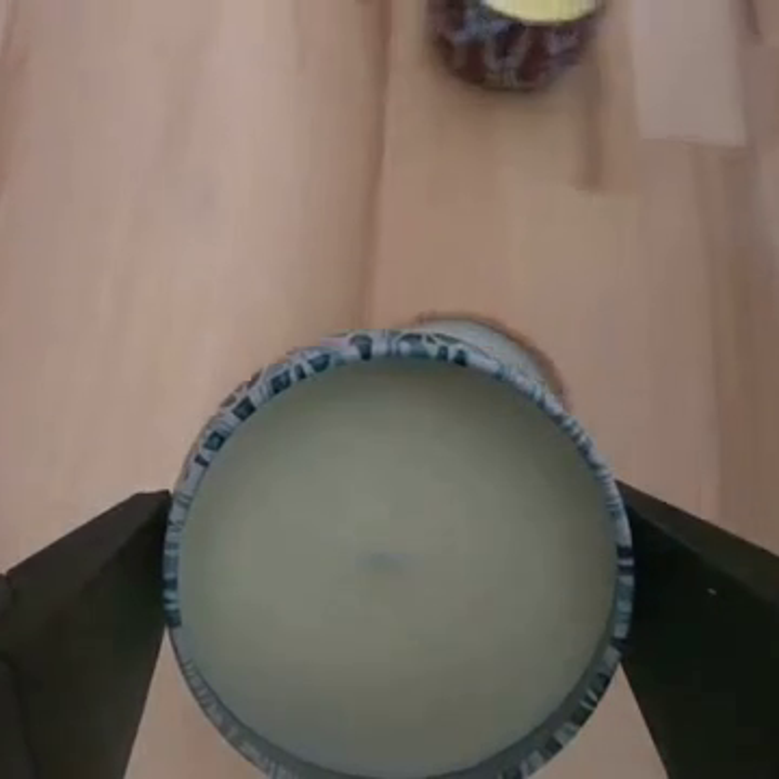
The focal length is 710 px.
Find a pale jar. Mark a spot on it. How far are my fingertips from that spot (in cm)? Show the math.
Where the fingertips would meet: pixel (382, 513), depth ≈ 10.9 cm
Pale jar: pixel (399, 574), depth ≈ 9.2 cm
Forward = object depth − fingertip depth = 9.2 − 10.9 = -1.7 cm
Right of the fingertips ≈ 0.1 cm
Down from the fingertips ≈ 0.5 cm
Distance = √(forward² + right² + down²) = √((-1.7)² + 0.1² + 0.5²) = 1.8 cm
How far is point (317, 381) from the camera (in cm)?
8.9
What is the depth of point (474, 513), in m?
0.090
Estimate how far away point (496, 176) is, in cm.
24.6
